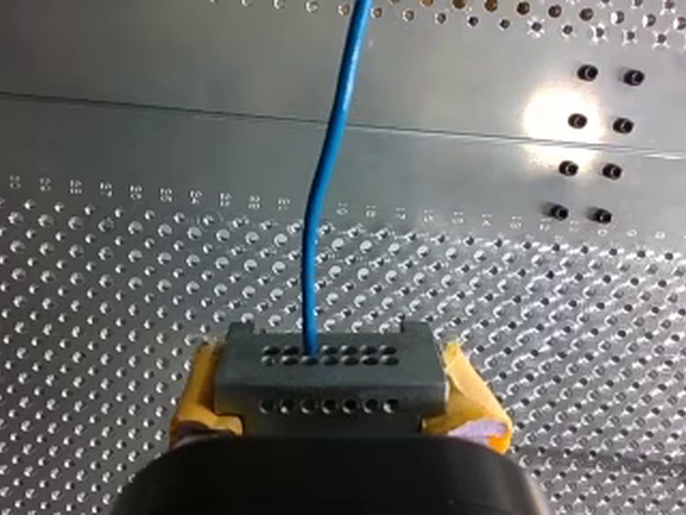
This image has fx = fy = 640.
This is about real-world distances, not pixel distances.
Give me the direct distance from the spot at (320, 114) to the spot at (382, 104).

Around 41mm.

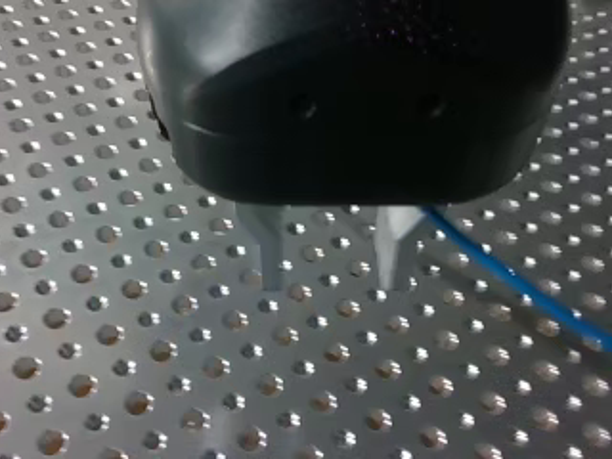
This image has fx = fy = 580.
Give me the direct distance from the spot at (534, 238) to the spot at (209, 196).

Around 146mm.

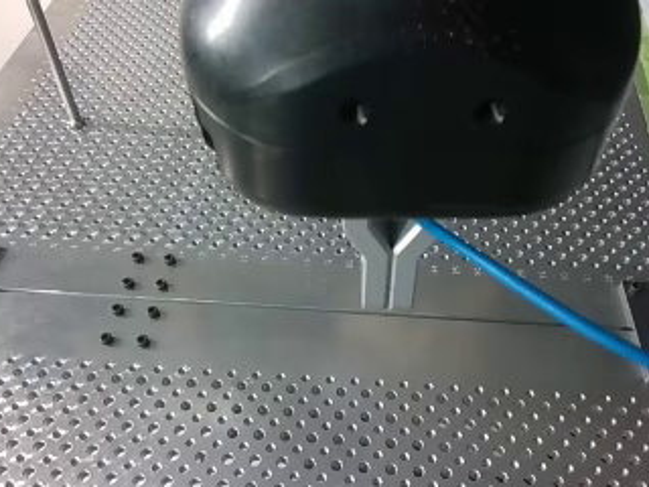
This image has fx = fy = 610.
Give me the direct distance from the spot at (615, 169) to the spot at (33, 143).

Around 638mm.

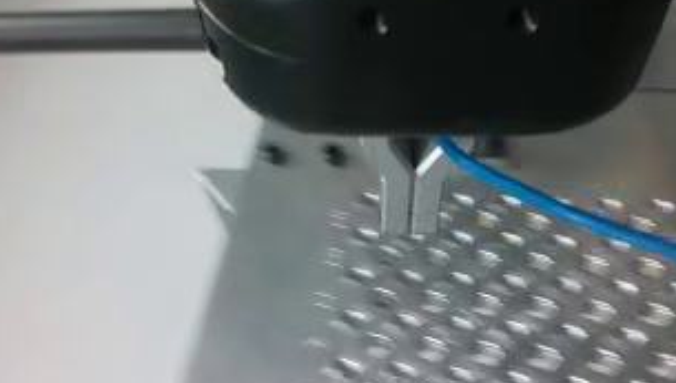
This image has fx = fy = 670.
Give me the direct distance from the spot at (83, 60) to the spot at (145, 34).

Around 1223mm.

